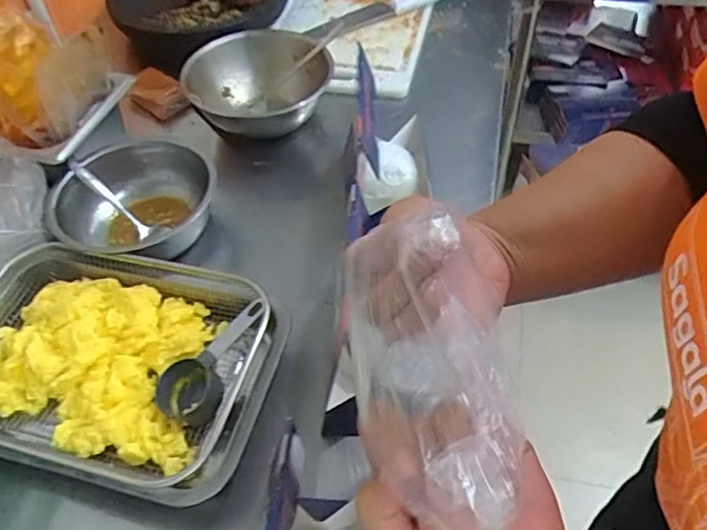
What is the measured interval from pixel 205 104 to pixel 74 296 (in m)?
0.28

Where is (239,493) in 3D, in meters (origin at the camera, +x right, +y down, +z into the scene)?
(-0.102, 0.204, 0.549)

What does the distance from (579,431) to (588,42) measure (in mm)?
987

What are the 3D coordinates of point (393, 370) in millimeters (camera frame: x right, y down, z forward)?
(18, 48, 279)

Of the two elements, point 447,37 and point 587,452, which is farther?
point 587,452

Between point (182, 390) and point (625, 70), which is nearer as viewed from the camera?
point (182, 390)

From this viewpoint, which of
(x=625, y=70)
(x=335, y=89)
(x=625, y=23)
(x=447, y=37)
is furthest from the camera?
(x=625, y=23)

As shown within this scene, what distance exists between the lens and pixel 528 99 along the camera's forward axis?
4.531ft

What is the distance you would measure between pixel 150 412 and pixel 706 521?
1.448 ft

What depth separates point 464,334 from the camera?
0.864ft

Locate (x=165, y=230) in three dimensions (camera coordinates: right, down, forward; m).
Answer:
(-0.223, -0.041, 0.730)

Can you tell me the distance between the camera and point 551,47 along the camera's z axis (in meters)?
1.59

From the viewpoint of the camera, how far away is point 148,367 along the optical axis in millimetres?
596

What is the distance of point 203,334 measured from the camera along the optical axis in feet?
2.01

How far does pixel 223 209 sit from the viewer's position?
29.26 inches

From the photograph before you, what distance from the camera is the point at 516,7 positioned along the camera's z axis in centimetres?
111.0

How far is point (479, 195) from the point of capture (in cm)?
75.1

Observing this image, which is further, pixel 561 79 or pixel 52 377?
pixel 561 79

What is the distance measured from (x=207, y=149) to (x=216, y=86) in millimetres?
89

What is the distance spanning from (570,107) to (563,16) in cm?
42.1

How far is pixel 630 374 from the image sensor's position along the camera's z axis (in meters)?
1.51

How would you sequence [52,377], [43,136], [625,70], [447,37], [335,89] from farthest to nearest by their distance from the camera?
1. [625,70]
2. [447,37]
3. [335,89]
4. [43,136]
5. [52,377]

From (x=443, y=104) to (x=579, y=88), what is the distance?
0.64 metres
